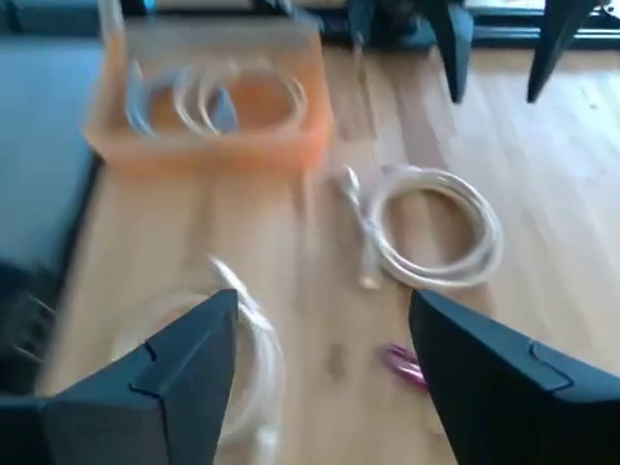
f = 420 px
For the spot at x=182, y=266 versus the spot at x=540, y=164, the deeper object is the spot at x=540, y=164.
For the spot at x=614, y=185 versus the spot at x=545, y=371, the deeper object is the spot at x=614, y=185.
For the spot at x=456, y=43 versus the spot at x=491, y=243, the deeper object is the spot at x=491, y=243.
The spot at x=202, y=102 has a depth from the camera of 438 mm.
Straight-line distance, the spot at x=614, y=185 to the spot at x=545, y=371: 533 mm.
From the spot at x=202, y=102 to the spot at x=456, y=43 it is 254 mm.
